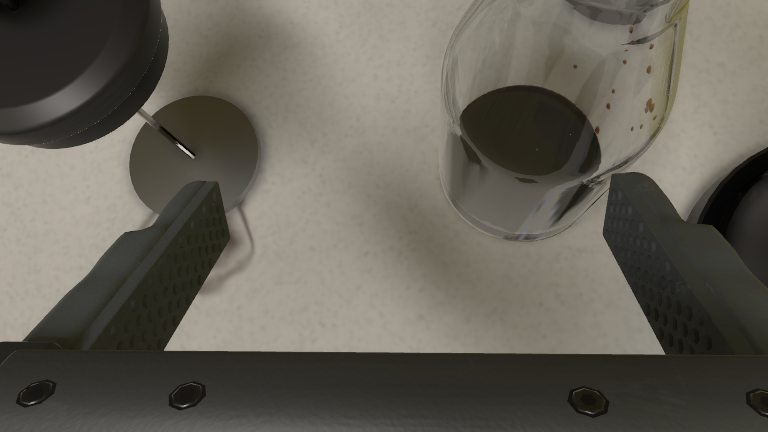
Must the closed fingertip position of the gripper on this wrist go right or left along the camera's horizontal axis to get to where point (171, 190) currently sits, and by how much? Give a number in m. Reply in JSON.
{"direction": "left", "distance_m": 0.145}

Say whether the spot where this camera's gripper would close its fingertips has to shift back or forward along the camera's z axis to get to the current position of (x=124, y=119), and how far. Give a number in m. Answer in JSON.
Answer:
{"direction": "forward", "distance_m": 0.068}

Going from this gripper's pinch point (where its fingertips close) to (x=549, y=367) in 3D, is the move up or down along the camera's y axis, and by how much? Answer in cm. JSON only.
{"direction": "down", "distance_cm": 2.2}

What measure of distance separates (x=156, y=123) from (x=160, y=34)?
0.09m

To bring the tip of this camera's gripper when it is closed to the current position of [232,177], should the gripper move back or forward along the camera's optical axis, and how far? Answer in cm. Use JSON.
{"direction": "forward", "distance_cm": 19.6}

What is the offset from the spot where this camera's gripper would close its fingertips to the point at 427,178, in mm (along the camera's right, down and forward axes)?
(20, -21, 193)

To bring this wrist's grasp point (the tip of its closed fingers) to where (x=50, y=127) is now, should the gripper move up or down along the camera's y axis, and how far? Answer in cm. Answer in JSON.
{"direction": "up", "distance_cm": 3.0}

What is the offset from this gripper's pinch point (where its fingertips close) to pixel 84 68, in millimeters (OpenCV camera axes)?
(-117, -51, 40)

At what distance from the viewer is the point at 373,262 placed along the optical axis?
0.35m

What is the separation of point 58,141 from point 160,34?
2.36 inches

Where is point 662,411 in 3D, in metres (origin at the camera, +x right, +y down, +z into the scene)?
(0.033, 0.023, 0.066)

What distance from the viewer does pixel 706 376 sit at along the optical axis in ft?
0.23

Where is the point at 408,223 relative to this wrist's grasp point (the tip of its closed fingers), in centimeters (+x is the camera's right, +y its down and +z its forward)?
(0.8, 0.7, 18.7)

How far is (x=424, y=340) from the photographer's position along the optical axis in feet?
1.09

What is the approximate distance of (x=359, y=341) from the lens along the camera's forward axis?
0.34 meters

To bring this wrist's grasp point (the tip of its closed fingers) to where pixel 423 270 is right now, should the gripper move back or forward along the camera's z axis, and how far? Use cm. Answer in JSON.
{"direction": "forward", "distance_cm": 17.8}

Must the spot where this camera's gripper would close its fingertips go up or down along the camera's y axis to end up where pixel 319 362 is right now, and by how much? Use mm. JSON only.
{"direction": "down", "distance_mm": 23}

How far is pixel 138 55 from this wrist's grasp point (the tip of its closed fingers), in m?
0.13

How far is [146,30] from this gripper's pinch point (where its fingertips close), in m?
0.13

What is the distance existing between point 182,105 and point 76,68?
0.17m
